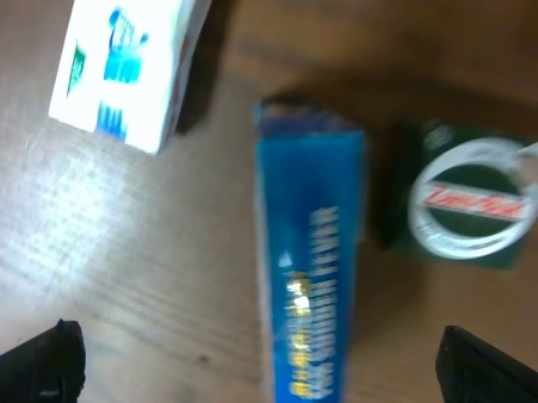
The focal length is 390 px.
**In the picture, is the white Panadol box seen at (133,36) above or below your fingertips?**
above

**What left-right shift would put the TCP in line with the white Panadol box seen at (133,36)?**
left by 50 millimetres

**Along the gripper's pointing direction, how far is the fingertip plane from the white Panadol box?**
93 millimetres

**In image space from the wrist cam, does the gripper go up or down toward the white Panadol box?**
up

